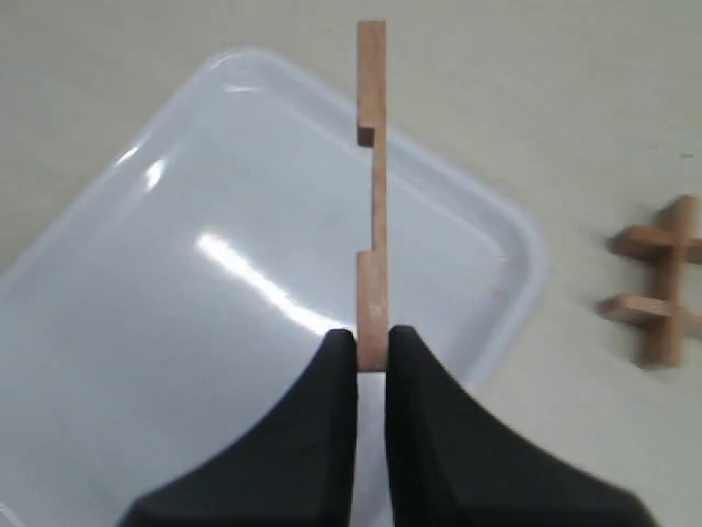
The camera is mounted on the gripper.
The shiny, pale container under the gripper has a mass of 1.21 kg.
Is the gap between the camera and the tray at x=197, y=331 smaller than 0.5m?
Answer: Yes.
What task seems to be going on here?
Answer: Assembling interlocking notched pieces
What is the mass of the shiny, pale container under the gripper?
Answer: Its mass is 1.21 kg.
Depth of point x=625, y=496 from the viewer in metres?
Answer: 0.055
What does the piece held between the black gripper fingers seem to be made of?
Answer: It seems to be made of wood.
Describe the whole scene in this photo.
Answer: Two black gripper fingers hold a long, notched wooden piece upright over a shiny, pale grey tray. The tray rests on a beige surface, and a few wooden pieces joined in a cross-like pattern sit to the right. The background is somewhat blurry.
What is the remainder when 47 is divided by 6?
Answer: Five
